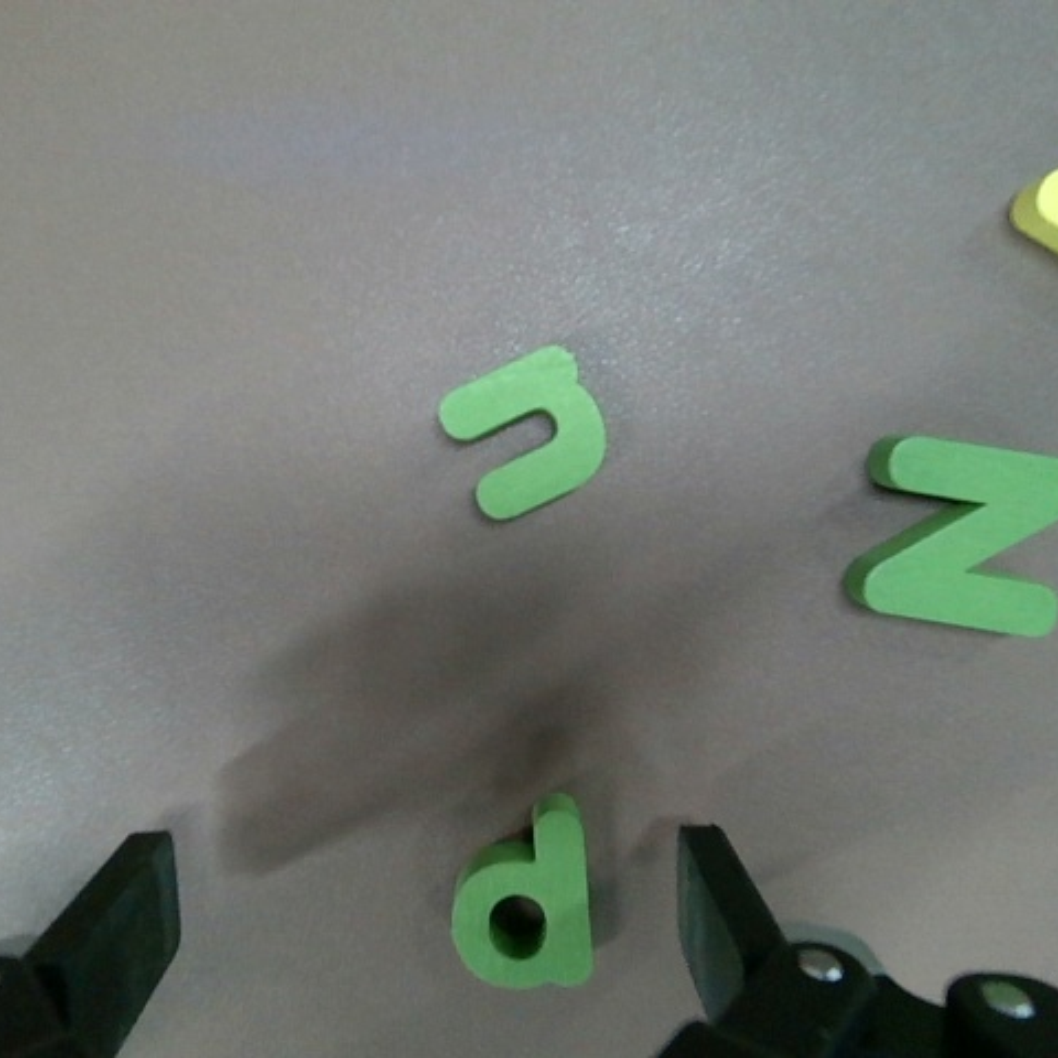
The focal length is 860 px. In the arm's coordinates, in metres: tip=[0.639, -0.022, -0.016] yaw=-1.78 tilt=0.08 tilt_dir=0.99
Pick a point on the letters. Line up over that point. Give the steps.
Letters: at (578, 435)
Going straight down, the gripper lands at: (428, 843)
Offset right in the picture ≈ 0.029 m
Offset up in the picture ≈ 0.078 m
Picture right, in the arm's axes = (cos(yaw), sin(yaw)) = (cos(-1.78), sin(-1.78)) = (-0.208, -0.978)
Picture up, in the arm's axes = (-sin(yaw), cos(yaw)) = (0.978, -0.208)
Move = offset right × picture right + offset up × picture up = 0.029 × (-0.208, -0.978) + 0.078 × (0.978, -0.208) = (0.070, -0.045) m
Goal = tip + move = (0.639, -0.022) + (0.070, -0.045) = (0.709, -0.067) m
Distance to move = √(0.070² + (-0.045)²) = 0.083 m
Lined up already (within 0.02 m)? 0.083 ≥ 0.02, so no
